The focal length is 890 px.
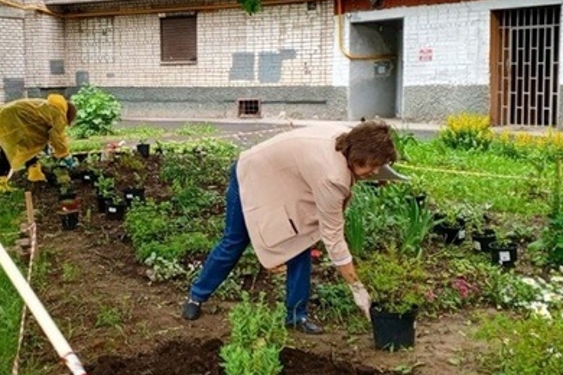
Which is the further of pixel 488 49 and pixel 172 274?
pixel 488 49

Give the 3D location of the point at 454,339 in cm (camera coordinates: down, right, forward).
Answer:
(76, 85, 457)

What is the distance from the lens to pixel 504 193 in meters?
8.41

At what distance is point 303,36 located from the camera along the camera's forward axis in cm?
2047

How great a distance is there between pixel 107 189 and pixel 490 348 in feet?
16.2

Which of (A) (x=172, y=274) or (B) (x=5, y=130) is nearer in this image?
(A) (x=172, y=274)

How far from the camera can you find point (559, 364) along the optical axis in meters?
3.09

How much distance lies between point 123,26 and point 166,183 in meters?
14.6

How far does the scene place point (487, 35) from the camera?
1734 cm

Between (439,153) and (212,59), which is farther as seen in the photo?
(212,59)

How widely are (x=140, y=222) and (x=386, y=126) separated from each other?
3.19 meters

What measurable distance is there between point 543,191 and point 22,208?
4863mm

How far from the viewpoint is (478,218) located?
6839mm

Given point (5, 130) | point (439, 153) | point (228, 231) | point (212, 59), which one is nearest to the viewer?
point (228, 231)

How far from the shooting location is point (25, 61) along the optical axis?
75.5 ft

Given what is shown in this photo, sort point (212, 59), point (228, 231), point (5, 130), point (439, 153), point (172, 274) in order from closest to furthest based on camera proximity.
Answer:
point (228, 231), point (172, 274), point (5, 130), point (439, 153), point (212, 59)

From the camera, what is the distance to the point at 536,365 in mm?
3100

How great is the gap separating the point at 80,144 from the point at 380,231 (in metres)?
9.31

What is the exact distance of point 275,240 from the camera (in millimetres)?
4504

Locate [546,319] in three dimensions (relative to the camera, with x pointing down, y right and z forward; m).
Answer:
(0.49, 0.96, 3.40)

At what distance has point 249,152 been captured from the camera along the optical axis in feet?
15.2

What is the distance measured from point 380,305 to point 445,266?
1.48 meters

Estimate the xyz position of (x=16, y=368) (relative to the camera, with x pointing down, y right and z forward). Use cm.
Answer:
(80, -116, 380)
